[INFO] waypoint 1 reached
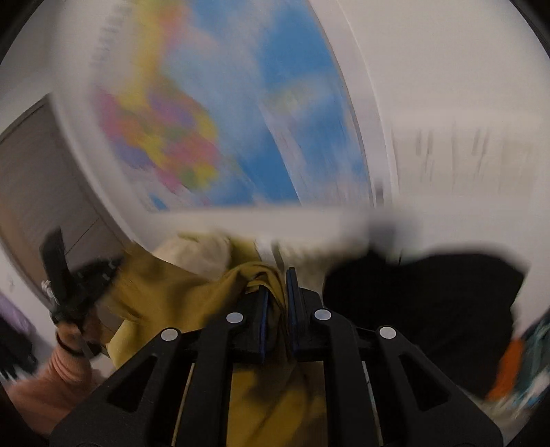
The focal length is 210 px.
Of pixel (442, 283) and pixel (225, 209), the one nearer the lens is pixel (442, 283).
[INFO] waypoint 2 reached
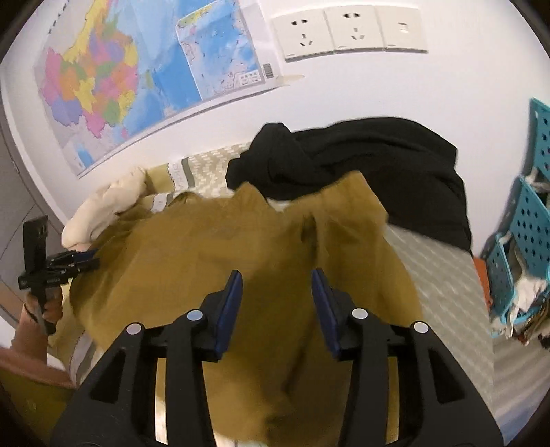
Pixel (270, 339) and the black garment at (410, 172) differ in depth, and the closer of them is pixel (270, 339).
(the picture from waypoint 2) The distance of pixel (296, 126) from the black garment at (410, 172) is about 8.9 inches.
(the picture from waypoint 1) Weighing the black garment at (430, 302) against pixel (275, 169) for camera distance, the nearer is the black garment at (430, 302).
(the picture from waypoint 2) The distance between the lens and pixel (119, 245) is 10.1 inches.
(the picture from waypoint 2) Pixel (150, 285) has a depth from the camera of 7.0 inches.
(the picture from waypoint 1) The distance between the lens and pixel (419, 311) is 8.9 inches.
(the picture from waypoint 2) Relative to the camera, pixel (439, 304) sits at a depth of 5.4 inches.
